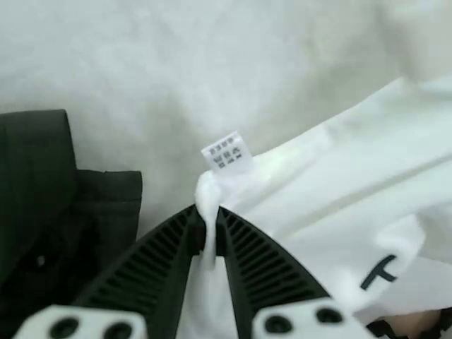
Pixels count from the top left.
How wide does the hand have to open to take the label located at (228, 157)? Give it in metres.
0.018 m.
